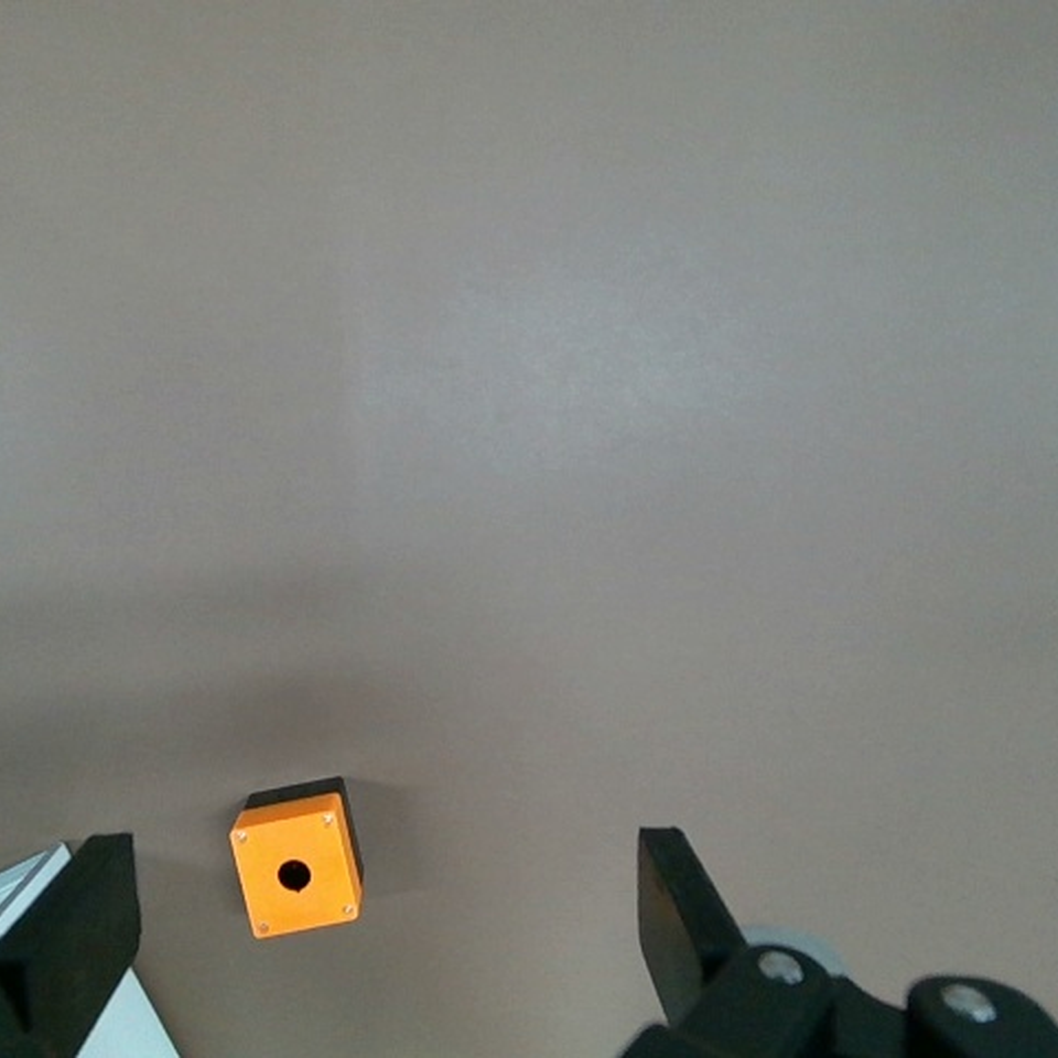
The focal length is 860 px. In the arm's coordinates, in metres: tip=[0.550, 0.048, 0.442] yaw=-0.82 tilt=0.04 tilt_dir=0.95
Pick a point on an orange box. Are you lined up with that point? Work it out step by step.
Orange box: pixel (294, 865)
Going straight down, the gripper lands at: (427, 567)
Gap right in the picture: about -0.091 m
Gap up in the picture: about -0.194 m
Picture right, in the arm's axes = (cos(yaw), sin(yaw)) = (cos(-0.82), sin(-0.82)) = (0.682, -0.731)
Picture up, in the arm's axes = (-sin(yaw), cos(yaw)) = (0.731, 0.682)
Move = gap right * picture right + gap up * picture up = -0.091 * (0.682, -0.731) + (-0.194) * (0.731, 0.682) = (-0.204, -0.066) m
New position = tip + move = (0.550, 0.048) + (-0.204, -0.066) = (0.346, -0.018) m
Length of the move = sqrt((-0.204)^2 + (-0.066)^2) = 0.214 m
Lined up (within 0.02 m)? 0.214 >= 0.02, so no
